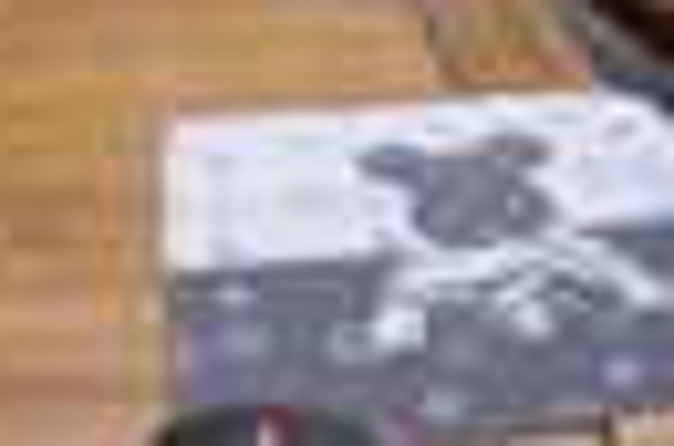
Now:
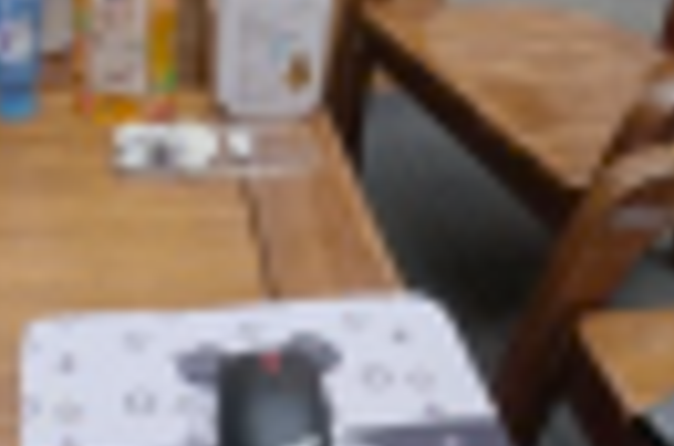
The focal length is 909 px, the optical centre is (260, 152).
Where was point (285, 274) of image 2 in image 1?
[472, 74]
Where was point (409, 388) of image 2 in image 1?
[638, 183]
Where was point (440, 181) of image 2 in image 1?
hidden
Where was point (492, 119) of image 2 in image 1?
out of view
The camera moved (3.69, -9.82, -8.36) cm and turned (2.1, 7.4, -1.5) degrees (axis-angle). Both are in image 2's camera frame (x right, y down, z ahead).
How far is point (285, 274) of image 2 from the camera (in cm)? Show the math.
Match in image 1: (472, 74)
Lens distortion: small
Corrected for the turn = (472, 74) rotated by (-2.1, -7.4, 1.5) degrees = (352, 113)
Shift in y = 113 - 274 = -161 px
Pixels from centre = 113 - 152 = -39 px
Depth = (focal length * move down - pixels from centre * move ahead) / shift = (909 * (-9.82) - (-39) * (-8.36)) / (-161) = (-8926.38 - 326.04) / (-161) = -9252.42 / (-161) = 57.5 cm
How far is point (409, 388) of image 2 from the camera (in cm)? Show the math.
Match in image 1: (638, 183)
Lens distortion: too large to triangulate
Depth ≈ 49.2 cm
